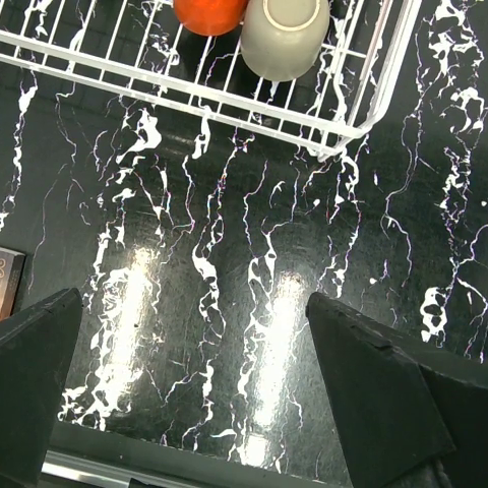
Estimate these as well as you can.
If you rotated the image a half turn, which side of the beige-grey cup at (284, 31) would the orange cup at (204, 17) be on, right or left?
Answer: right
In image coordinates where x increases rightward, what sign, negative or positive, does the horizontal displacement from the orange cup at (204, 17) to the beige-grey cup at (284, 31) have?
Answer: positive
